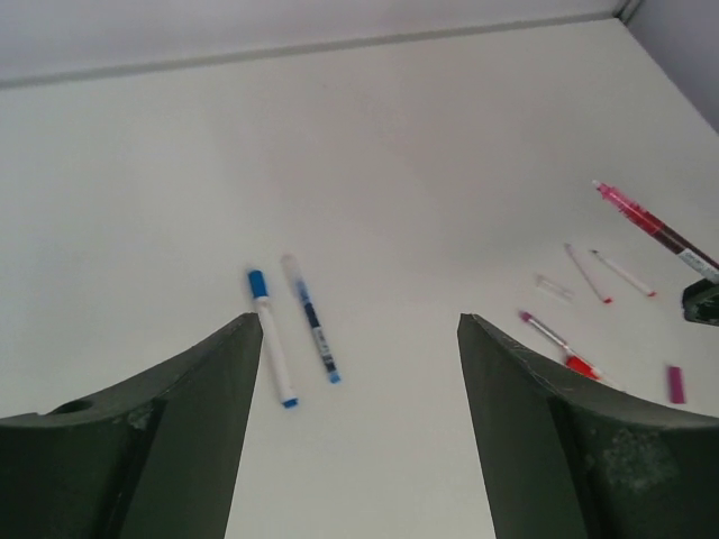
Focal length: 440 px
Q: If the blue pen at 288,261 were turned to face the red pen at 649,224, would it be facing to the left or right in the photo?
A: right
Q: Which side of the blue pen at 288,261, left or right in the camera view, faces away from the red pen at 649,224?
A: left
